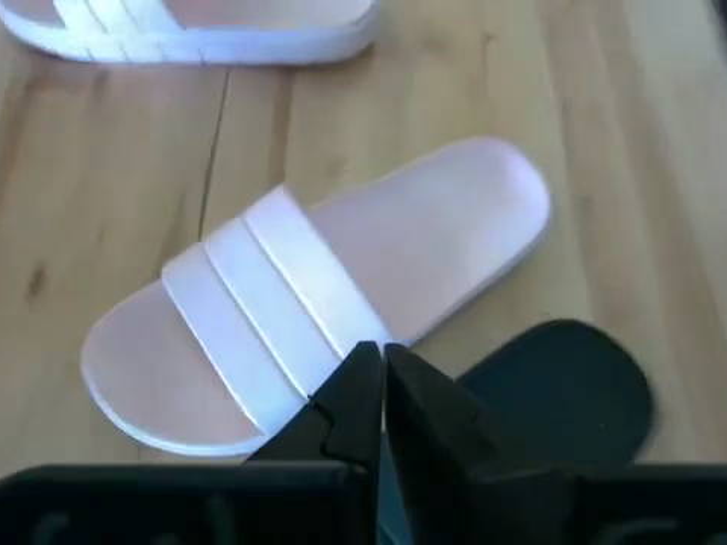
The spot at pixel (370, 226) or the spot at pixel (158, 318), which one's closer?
spot at pixel (158, 318)
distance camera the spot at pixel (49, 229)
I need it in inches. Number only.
11
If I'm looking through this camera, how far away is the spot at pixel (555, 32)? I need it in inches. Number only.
15
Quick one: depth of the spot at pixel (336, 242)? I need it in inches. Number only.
11
